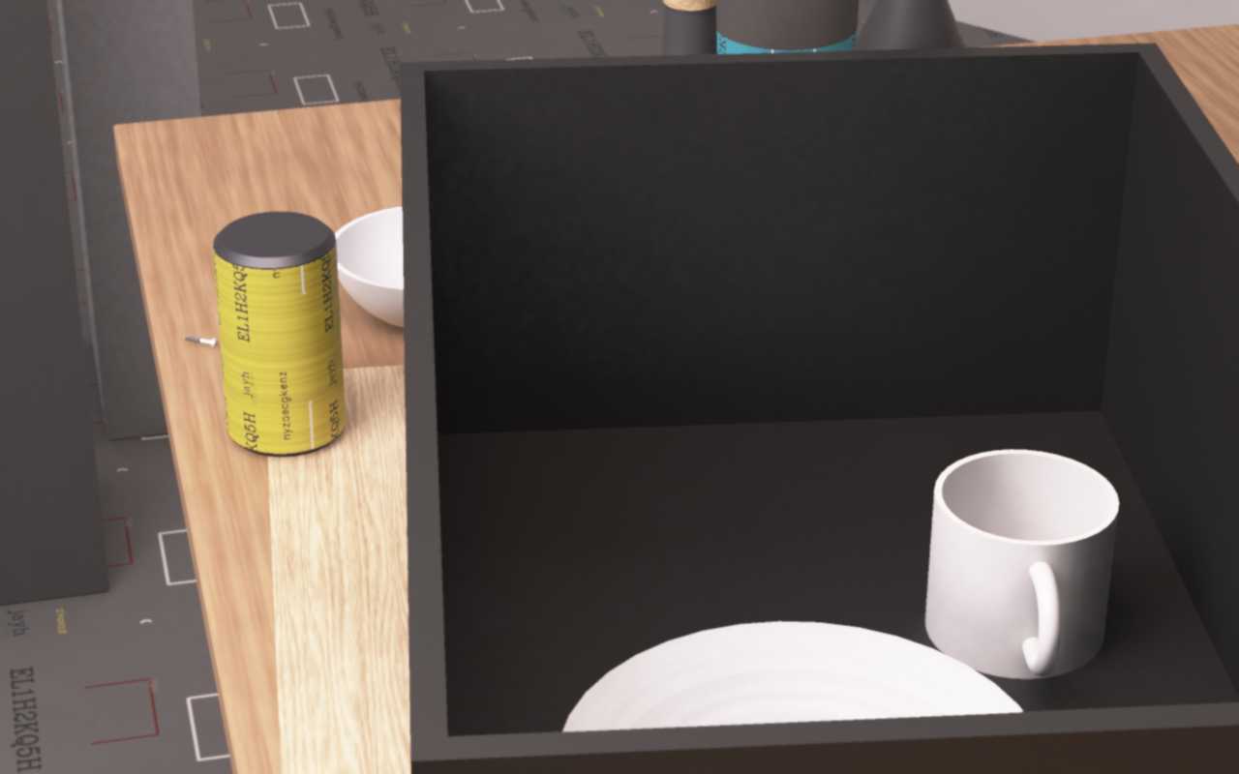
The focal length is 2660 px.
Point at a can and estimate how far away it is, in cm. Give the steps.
Position in the image: (280, 333)
Edges: (272, 211), (287, 455)
Size in the image = √((287 − 272)² + (455 − 211)²) = 244 px
Physical size ≈ 13.4 cm
Depth = focal length × physical size / size in the image = 2660 × 13.4 / 244 = 146.1 cm
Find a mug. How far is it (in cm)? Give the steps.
Position in the image: (1019, 582)
Edges: (1006, 676), (1031, 451)
Size in the image = √((1031 − 1006)² + (676 − 451)²) = 226 px
Physical size ≈ 11.5 cm
Depth = focal length × physical size / size in the image = 2660 × 11.5 / 226 = 135.4 cm
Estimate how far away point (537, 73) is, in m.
1.380
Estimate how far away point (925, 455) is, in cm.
146.2
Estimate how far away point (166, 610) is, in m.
2.806
